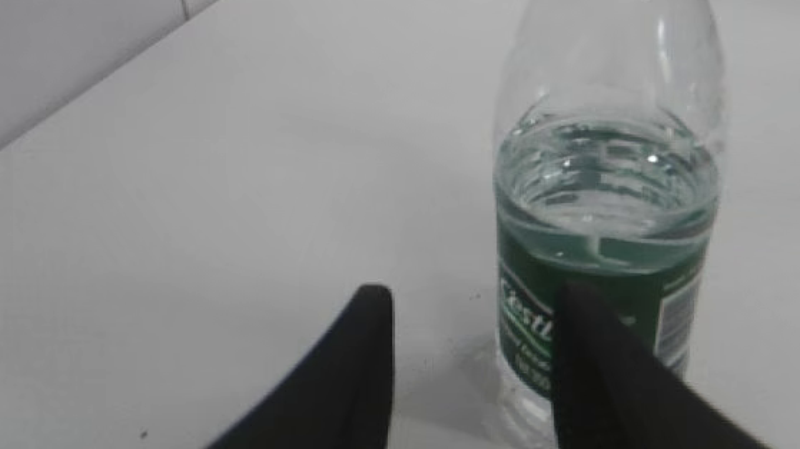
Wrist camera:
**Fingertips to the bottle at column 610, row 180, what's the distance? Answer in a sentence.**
Distance from the claw tips to the bottle at column 610, row 180 is estimated at 7.4 cm.

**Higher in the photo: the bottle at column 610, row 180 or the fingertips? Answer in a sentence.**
In the photo, the bottle at column 610, row 180 appears higher than the fingertips.

